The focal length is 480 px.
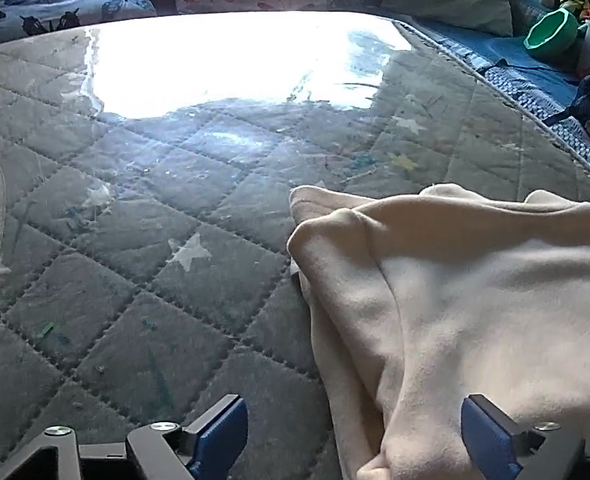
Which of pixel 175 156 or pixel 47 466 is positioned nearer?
pixel 47 466

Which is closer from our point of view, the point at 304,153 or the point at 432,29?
the point at 304,153

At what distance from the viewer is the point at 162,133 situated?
315 millimetres

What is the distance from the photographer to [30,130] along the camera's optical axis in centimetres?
30.6

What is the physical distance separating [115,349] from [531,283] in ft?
0.647

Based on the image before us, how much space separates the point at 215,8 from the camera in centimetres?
150.9

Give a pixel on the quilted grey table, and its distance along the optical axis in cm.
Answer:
[125,194], 26.3 cm

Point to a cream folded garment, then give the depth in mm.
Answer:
(494,305), 203 mm

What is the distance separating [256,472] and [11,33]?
5.072 ft

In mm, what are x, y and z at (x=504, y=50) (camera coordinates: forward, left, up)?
(1645, -791, 761)

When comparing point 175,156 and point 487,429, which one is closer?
point 487,429

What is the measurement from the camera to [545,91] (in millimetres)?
1381

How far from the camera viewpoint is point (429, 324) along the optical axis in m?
0.182

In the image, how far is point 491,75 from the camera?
1.463 metres

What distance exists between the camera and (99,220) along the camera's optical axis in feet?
0.802

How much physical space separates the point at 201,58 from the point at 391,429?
1.244ft

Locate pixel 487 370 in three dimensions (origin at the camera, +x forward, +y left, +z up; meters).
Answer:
(0.171, -0.075, -0.050)

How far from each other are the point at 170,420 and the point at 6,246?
0.138m

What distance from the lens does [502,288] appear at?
0.213m
